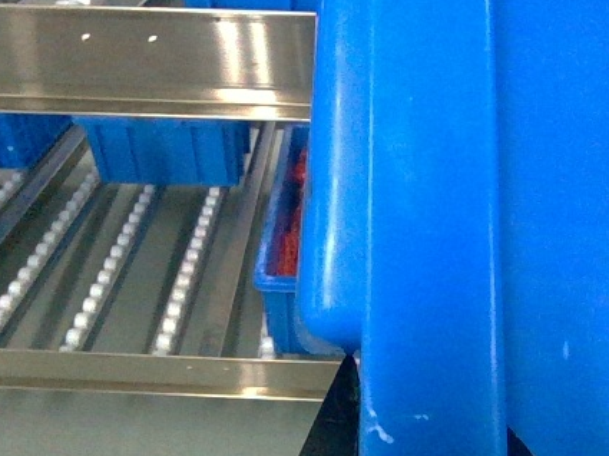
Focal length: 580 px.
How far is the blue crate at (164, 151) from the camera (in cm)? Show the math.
Real size ≈ 31.9 cm
Edges: (92, 149), (243, 155)
Size in pixels = √((243 − 92)² + (155 − 149)²) = 151 px
Depth = focal length × real size ÷ size in pixels = 580 × 31.9 ÷ 151 = 122.5 cm
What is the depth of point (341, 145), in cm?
6.8
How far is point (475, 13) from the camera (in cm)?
7.0
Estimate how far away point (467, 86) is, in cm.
6.7
